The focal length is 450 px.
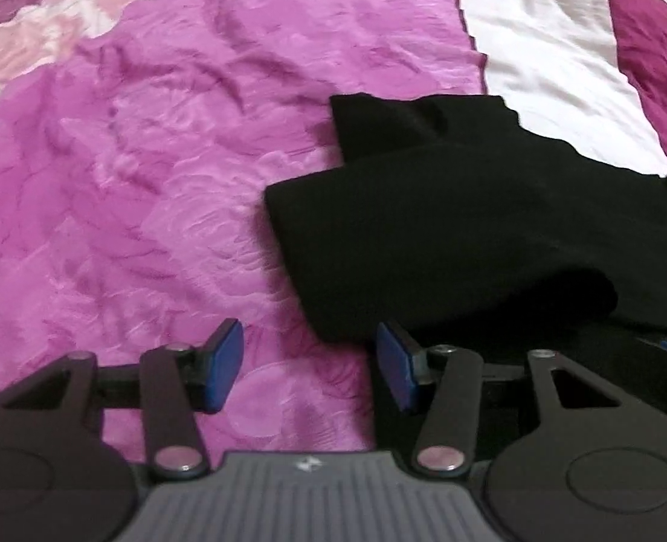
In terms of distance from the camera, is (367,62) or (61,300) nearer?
(61,300)

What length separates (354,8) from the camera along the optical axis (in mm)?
476

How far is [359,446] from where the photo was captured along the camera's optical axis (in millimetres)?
185

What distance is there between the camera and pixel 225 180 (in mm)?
256

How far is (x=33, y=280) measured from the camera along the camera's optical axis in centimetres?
18.1

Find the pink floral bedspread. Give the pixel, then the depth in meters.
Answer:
(92, 148), 0.241 meters

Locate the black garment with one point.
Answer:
[514,222]

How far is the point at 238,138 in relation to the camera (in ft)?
0.934

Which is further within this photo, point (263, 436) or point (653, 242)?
point (653, 242)

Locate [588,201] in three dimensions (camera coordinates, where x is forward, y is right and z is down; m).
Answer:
(0.336, 0.219, -0.053)

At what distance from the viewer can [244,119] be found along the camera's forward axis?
0.983 feet

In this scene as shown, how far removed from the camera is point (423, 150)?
0.266 meters

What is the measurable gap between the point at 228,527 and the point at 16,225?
217 mm

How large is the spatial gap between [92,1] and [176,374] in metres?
0.458

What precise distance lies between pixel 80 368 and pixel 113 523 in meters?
0.047

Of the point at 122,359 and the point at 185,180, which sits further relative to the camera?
the point at 185,180

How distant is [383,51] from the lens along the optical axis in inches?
16.32

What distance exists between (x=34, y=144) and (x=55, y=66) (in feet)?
0.312

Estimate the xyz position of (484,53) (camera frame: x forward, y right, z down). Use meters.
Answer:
(0.440, 0.173, -0.238)
